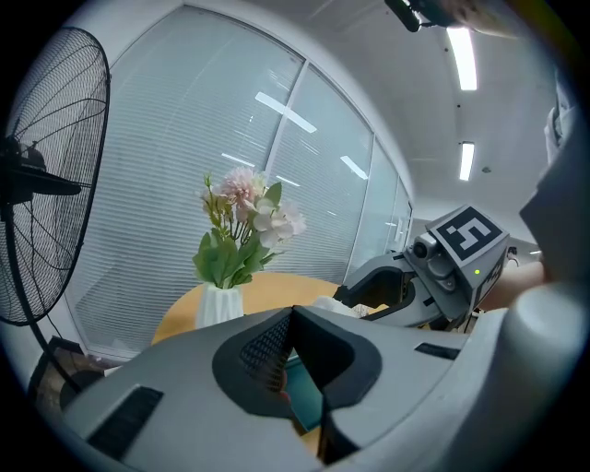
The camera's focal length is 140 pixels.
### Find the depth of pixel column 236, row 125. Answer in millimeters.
573 mm.

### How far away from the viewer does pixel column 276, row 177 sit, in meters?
0.762 m.

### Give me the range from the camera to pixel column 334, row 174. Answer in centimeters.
104.6 cm.

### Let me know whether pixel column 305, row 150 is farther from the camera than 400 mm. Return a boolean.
True

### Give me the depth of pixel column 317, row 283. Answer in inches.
33.3 in.

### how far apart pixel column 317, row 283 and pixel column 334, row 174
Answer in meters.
0.839 m.

